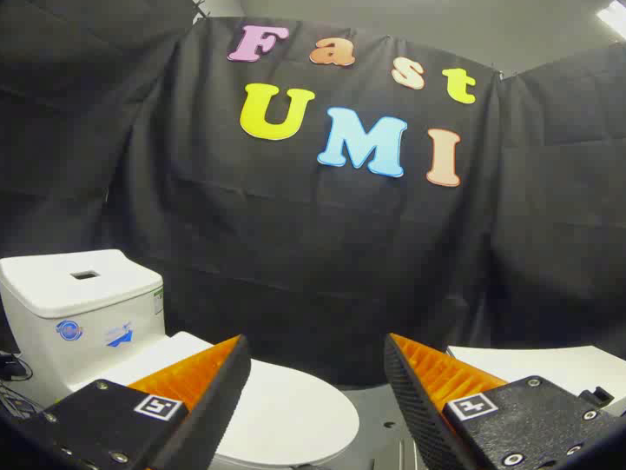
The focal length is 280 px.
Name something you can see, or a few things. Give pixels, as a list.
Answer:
- white flat-topped box [559, 369]

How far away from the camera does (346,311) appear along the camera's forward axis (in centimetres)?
114.7

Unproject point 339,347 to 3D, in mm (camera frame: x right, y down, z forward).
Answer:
(109, 573, 1163)

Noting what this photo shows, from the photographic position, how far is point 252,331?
1126mm

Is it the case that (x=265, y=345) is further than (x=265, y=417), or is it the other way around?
(x=265, y=345)

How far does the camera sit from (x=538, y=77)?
2.772 feet

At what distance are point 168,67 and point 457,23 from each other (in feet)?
6.397

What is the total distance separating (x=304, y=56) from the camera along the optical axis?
1.149m

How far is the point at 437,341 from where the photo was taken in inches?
46.27

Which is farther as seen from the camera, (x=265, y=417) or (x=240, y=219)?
(x=240, y=219)

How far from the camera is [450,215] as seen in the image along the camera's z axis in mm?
1144

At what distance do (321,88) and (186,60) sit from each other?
0.719 metres

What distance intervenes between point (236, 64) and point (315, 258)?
1128mm

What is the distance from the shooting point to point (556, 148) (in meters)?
0.793

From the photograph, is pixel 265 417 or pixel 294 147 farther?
pixel 294 147

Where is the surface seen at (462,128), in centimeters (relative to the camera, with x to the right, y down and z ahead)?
(72.0, -58.6, 114.9)

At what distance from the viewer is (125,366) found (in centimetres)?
40.7

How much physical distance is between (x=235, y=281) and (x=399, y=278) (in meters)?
0.679
